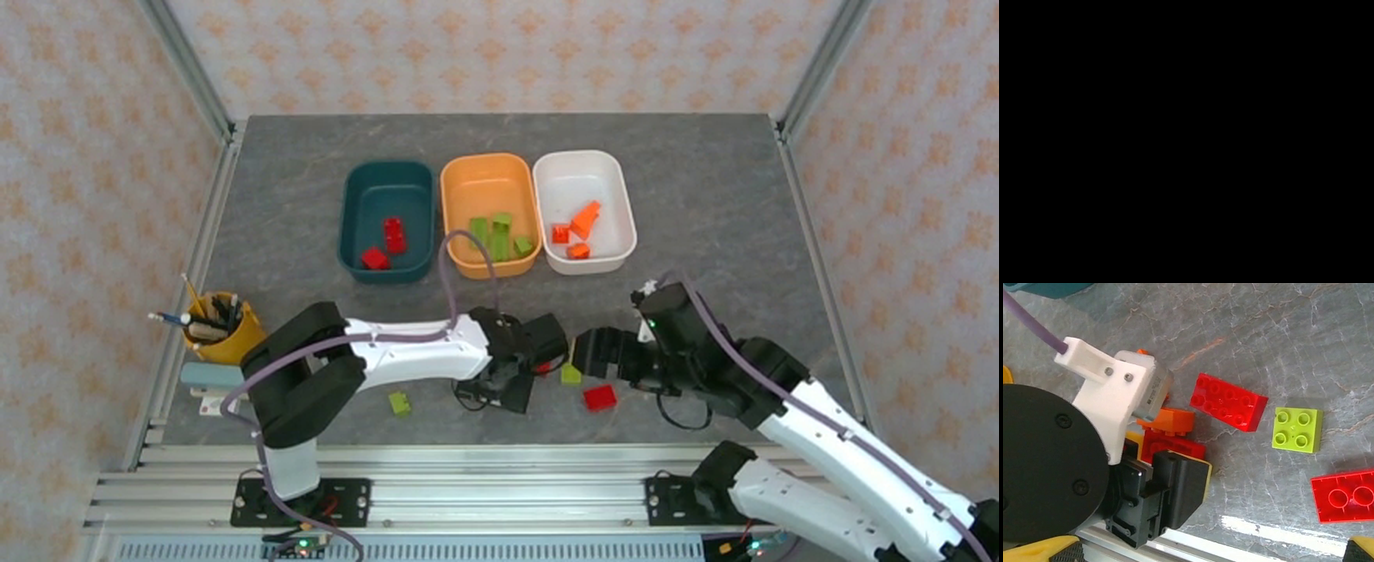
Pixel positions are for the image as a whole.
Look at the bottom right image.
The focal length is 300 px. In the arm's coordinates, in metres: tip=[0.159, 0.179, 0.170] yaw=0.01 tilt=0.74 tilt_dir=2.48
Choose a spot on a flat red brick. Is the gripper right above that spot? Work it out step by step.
Flat red brick: pixel (1353, 496)
Spot straight below the gripper: (1328, 485)
Error right in the picture ≈ 0.016 m
Error up in the picture ≈ -0.006 m
Picture right, in the arm's axes = (cos(yaw), sin(yaw)) = (cos(0.01), sin(0.01)) = (1.000, 0.010)
Picture up, in the arm's axes = (-sin(yaw), cos(yaw)) = (-0.010, 1.000)
Move = error right · picture right + error up · picture up = 0.016 · (1.000, 0.010) + (-0.006) · (-0.010, 1.000) = (0.016, -0.006) m
Goal = tip + move = (0.159, 0.179) + (0.016, -0.006) = (0.175, 0.173) m
Distance to move = √(0.016² + (-0.006)²) = 0.017 m
Lined up (within 0.02 m)? 0.017 < 0.02, so yes
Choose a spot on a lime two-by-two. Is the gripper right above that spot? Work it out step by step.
Lime two-by-two: pixel (1297, 429)
Spot straight below the gripper: (1328, 485)
Error right in the picture ≈ -0.022 m
Error up in the picture ≈ 0.038 m
Picture right, in the arm's axes = (cos(yaw), sin(yaw)) = (cos(0.01), sin(0.01)) = (1.000, 0.010)
Picture up, in the arm's axes = (-sin(yaw), cos(yaw)) = (-0.010, 1.000)
Move = error right · picture right + error up · picture up = -0.022 · (1.000, 0.010) + 0.038 · (-0.010, 1.000) = (-0.022, 0.038) m
Goal = tip + move = (0.159, 0.179) + (-0.022, 0.038) = (0.137, 0.217) m
Distance to move = √((-0.022)² + 0.038²) = 0.044 m
Lined up (within 0.02 m)? 0.044 ≥ 0.02, so no
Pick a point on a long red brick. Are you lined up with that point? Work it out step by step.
Long red brick: pixel (1229, 401)
Spot straight below the gripper: (1328, 485)
Error right in the picture ≈ -0.079 m
Error up in the picture ≈ 0.062 m
Picture right, in the arm's axes = (cos(yaw), sin(yaw)) = (cos(0.01), sin(0.01)) = (1.000, 0.010)
Picture up, in the arm's axes = (-sin(yaw), cos(yaw)) = (-0.010, 1.000)
Move = error right · picture right + error up · picture up = -0.079 · (1.000, 0.010) + 0.062 · (-0.010, 1.000) = (-0.080, 0.061) m
Goal = tip + move = (0.159, 0.179) + (-0.080, 0.061) = (0.079, 0.240) m
Distance to move = √((-0.080)² + 0.061²) = 0.101 m
Lined up (within 0.02 m)? 0.101 ≥ 0.02, so no
